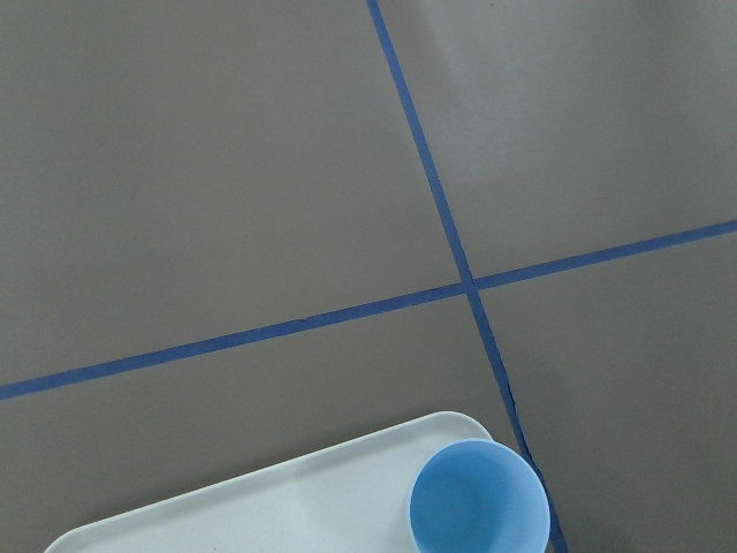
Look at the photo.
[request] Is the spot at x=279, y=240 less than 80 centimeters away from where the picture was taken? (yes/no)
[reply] Yes
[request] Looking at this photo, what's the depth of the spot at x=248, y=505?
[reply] 35.6 centimeters
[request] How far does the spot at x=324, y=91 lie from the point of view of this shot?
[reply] 48.6 centimeters
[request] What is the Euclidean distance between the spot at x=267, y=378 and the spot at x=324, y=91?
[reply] 26.3 centimeters
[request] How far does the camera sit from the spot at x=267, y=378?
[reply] 38.9 centimeters
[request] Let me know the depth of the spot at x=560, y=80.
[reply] 50.9 centimeters
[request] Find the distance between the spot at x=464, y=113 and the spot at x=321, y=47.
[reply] 14.9 centimeters
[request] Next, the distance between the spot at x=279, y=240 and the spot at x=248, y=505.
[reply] 19.6 centimeters
